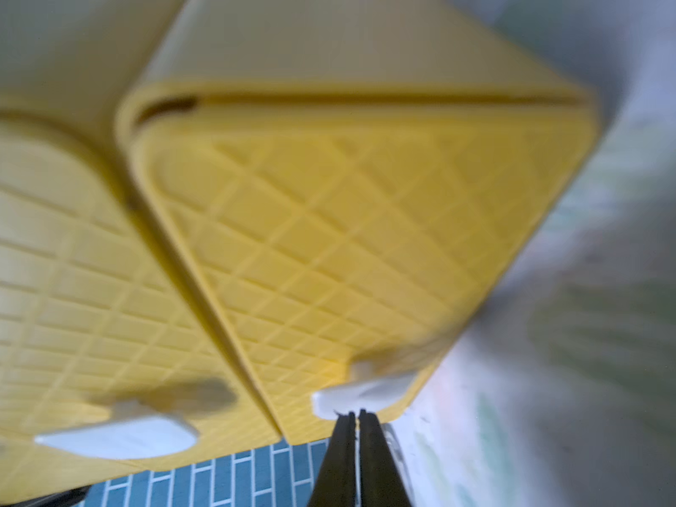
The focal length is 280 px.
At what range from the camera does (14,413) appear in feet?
0.273

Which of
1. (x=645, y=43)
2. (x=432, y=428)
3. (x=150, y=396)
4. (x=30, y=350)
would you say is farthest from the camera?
(x=432, y=428)

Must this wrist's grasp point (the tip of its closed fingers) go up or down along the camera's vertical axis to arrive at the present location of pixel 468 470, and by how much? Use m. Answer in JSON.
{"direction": "down", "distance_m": 0.024}

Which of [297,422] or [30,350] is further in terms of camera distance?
[297,422]

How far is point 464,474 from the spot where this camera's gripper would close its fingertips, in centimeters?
5.6

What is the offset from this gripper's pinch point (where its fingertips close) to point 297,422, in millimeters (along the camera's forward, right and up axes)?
(45, -24, -24)

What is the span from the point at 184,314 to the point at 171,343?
0.014 m

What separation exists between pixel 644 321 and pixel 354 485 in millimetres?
65

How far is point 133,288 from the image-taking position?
0.057m

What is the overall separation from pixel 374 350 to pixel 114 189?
80mm

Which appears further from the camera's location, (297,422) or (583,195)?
(297,422)

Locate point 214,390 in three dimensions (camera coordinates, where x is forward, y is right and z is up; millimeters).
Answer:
(98, -42, -44)

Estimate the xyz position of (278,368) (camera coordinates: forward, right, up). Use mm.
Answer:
(93, -19, -35)

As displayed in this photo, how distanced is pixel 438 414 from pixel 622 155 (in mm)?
115

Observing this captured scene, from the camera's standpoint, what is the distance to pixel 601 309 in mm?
51

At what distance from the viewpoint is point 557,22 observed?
54mm

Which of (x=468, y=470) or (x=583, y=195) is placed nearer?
(x=583, y=195)

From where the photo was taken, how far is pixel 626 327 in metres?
0.047

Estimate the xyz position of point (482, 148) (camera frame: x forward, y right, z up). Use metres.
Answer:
(0.046, 0.024, 0.016)

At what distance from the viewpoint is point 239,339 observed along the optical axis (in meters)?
0.076

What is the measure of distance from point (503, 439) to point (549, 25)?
0.324ft

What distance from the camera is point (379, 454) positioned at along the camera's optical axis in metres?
0.072

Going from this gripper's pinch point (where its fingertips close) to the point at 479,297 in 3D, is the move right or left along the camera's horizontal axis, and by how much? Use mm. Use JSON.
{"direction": "right", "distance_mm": 38}

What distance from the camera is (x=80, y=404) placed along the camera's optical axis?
0.286 ft

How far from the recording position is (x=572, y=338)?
0.189 ft

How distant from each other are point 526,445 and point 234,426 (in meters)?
0.116

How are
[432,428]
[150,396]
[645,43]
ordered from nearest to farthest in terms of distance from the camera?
[645,43], [150,396], [432,428]
